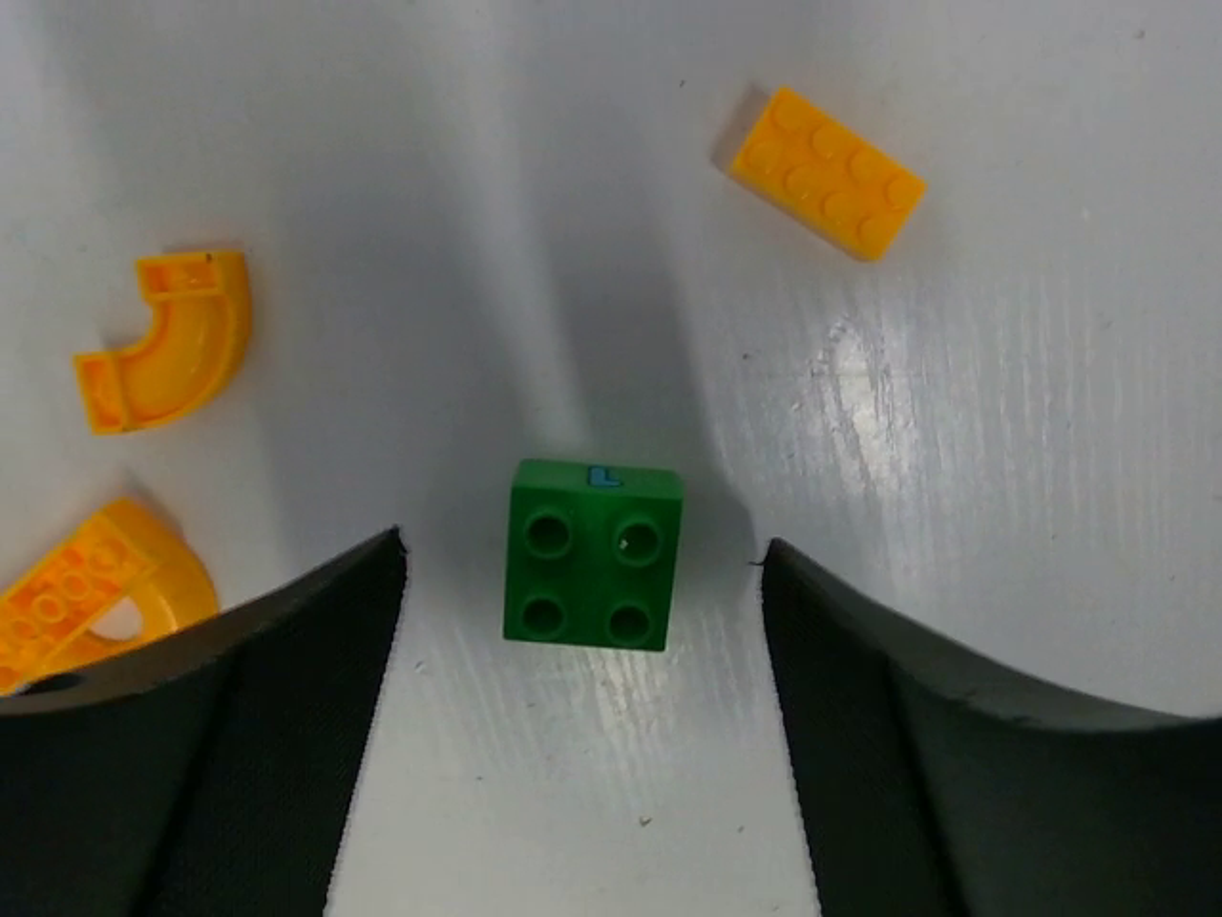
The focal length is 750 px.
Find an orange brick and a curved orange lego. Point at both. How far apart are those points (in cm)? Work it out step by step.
Orange brick: pixel (825, 172), depth ~ 13.2 cm
Curved orange lego: pixel (167, 344), depth ~ 14.2 cm
Offset in the image plane ~ 12.6 cm
Depth offset = 14.2 - 13.2 = 1.0 cm
Total distance = sqrt(offset in the image plane**2 + depth offset**2) = sqrt(12.6**2 + 1.0**2) = 12.6 cm
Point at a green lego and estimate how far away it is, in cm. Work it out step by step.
Position in the image: (594, 558)
Edge pixels: (585, 644), (599, 465)
Span in the image = sqrt((599 - 585)**2 + (644 - 465)**2) = 180 px
Real span ~ 3.4 cm
Distance = focal length * real span / span in the image = 750 * 3.4 / 180 = 14.2 cm
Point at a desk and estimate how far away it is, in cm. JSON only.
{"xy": [993, 478], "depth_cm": 15.4}
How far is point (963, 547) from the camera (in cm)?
15.8
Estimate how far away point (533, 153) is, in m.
0.138
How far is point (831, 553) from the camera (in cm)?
15.8
